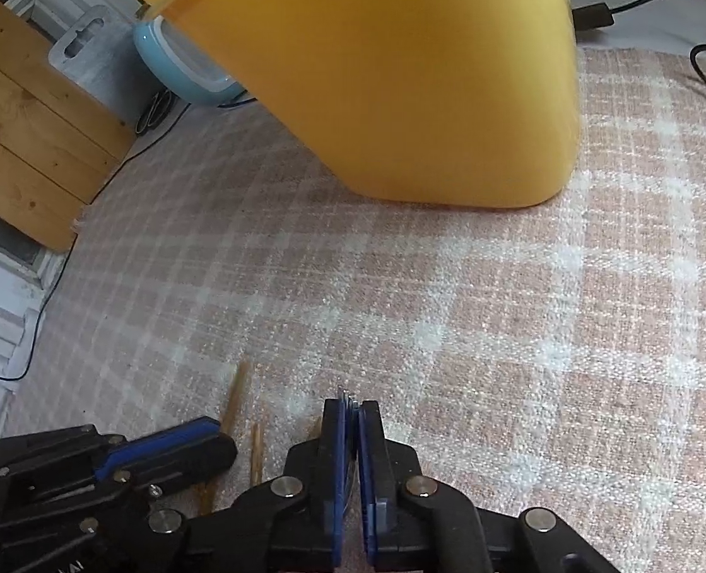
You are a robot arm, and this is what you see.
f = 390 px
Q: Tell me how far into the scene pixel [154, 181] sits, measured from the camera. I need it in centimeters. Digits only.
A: 36.7
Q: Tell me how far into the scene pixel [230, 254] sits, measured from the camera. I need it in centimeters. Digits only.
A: 22.8
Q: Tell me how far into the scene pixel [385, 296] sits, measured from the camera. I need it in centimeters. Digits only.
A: 16.0
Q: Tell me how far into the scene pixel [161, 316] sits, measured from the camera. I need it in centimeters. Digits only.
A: 24.0
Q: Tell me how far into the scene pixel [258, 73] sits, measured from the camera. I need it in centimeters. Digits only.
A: 11.8
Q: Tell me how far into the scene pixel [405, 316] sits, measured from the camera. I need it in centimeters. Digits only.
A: 15.2
